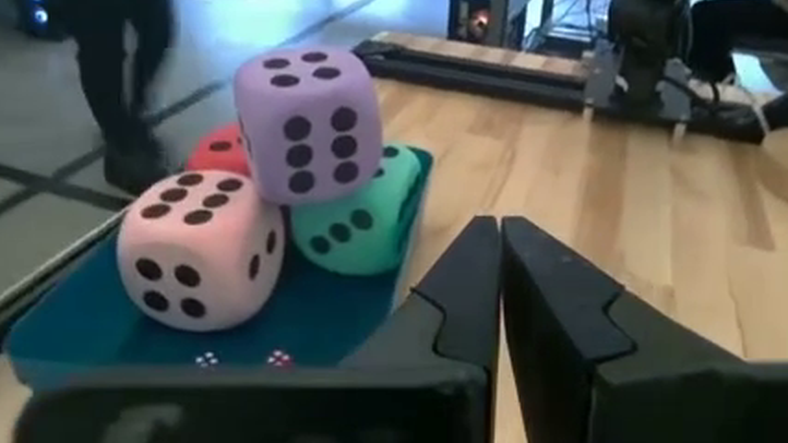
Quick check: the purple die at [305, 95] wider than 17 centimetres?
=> No.
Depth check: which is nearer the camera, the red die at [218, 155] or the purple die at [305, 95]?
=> purple die
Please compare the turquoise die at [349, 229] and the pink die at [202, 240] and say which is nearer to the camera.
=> pink die
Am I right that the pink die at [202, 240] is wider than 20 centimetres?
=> No.
